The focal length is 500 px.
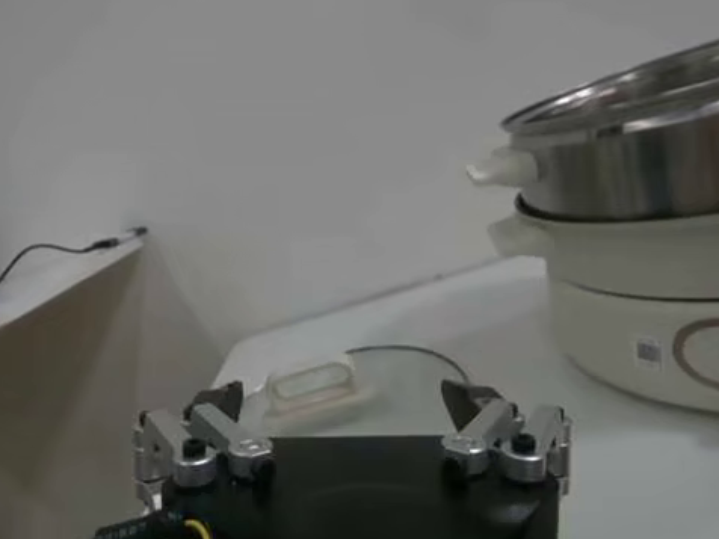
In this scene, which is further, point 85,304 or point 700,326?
point 85,304

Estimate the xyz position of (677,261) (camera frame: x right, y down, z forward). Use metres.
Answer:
(0.189, -0.004, 0.311)

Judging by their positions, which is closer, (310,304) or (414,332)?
(414,332)

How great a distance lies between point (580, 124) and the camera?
1.040 ft

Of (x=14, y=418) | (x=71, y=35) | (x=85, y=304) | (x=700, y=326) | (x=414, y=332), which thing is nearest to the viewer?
(x=700, y=326)

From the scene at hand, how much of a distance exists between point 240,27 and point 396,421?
54.8 cm

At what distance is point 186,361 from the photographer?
2.632 ft

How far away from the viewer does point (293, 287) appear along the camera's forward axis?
2.519 feet

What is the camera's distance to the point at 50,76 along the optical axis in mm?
678

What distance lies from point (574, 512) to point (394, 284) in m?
0.480

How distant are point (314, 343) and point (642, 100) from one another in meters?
0.487

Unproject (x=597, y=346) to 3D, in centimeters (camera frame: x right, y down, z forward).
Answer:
(17.7, 5.8, 38.5)

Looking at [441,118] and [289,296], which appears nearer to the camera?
[441,118]

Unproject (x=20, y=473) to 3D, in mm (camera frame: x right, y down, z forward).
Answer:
(-631, 380, 863)

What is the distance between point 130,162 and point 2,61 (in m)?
0.229

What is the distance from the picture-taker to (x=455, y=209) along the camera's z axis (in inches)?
28.99

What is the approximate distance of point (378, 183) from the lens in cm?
72.4

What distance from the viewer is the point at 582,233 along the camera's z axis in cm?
34.9

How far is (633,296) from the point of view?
34.5 centimetres

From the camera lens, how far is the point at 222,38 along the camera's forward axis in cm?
66.7

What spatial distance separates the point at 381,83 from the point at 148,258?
0.437 metres

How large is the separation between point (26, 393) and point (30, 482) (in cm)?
19.1

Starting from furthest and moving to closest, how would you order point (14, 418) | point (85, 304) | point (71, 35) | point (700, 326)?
point (14, 418) > point (85, 304) > point (71, 35) > point (700, 326)
